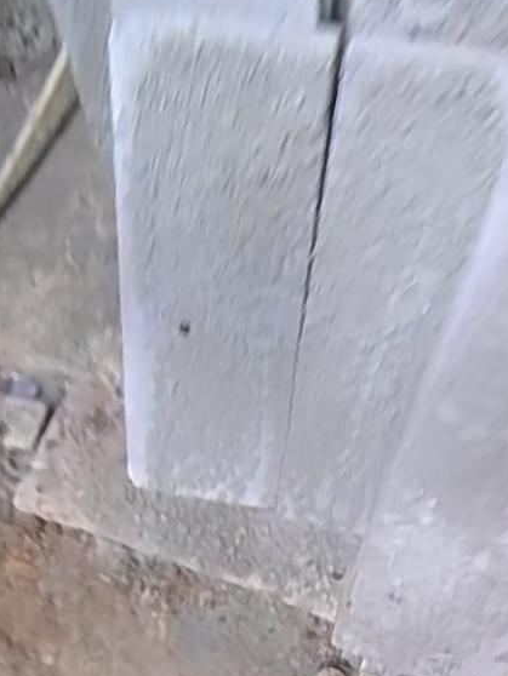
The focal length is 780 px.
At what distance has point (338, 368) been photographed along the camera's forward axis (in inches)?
32.98

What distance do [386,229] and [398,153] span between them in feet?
0.260

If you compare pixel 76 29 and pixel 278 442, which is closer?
pixel 76 29

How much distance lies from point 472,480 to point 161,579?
17.50 inches

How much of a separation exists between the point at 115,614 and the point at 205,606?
0.115 metres

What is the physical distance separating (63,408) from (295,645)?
0.448 metres

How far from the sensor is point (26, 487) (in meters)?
1.053

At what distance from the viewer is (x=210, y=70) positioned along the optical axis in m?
0.672

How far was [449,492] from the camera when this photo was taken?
0.765 metres

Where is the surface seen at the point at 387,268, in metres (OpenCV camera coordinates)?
(0.130, -0.068, 0.759)

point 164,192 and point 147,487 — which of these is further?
point 147,487

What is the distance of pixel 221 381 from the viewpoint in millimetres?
879

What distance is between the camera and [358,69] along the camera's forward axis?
0.654 metres

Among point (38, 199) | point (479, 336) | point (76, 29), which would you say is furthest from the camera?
point (38, 199)

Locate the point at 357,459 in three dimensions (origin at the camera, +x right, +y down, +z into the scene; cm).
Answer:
(11.9, 14.1, 90.7)

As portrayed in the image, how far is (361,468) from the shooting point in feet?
2.991

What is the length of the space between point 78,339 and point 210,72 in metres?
0.566

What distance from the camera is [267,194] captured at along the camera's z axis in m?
0.734

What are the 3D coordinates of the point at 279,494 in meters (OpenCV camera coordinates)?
(0.032, 0.195, 0.972)

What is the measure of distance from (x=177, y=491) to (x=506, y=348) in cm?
49.4

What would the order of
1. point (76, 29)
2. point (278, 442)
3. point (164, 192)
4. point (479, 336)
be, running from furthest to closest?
point (278, 442)
point (76, 29)
point (164, 192)
point (479, 336)

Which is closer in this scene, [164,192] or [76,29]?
[164,192]

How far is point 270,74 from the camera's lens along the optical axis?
2.203ft
